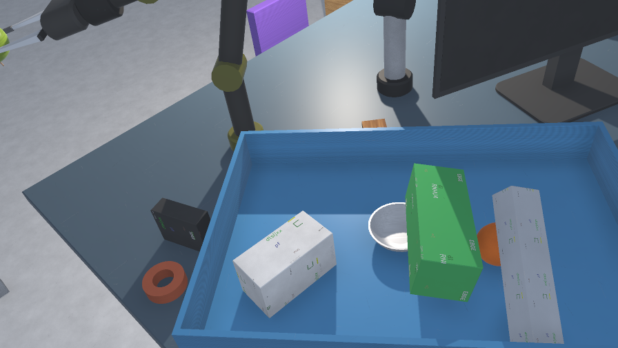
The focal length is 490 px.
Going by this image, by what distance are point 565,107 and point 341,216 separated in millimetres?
492

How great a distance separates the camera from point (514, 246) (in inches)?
23.88

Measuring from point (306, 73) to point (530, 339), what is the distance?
2.533 ft

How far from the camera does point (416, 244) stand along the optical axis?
0.627 meters

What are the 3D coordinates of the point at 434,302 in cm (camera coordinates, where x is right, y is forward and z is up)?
(17.0, 66.4, -17.3)

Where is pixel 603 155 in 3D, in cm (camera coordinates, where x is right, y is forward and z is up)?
(45.9, 76.9, 2.9)

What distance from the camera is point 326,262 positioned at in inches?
27.86

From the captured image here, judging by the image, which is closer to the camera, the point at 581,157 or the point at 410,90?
the point at 581,157

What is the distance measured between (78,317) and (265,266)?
46.75 inches

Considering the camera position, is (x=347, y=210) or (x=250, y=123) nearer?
(x=347, y=210)

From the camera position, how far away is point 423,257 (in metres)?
0.590

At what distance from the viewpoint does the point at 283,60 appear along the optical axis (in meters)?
1.212

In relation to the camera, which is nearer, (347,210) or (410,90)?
(347,210)

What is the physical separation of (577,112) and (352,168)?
43.6 centimetres

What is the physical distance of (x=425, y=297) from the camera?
0.672 meters

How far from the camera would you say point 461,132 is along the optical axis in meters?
0.823

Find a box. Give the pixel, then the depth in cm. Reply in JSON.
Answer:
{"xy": [285, 262], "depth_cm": 65.3}

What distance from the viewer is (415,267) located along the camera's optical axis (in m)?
0.616
